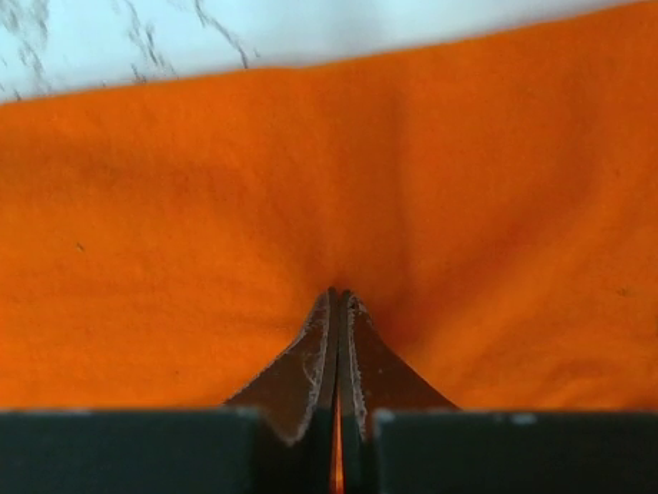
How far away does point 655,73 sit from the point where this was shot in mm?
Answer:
135 mm
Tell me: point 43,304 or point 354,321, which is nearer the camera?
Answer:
Point 354,321
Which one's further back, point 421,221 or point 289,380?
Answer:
Point 421,221
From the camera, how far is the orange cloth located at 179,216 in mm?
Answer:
145 mm
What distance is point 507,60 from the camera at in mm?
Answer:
138 mm
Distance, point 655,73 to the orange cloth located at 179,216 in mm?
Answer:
126 mm
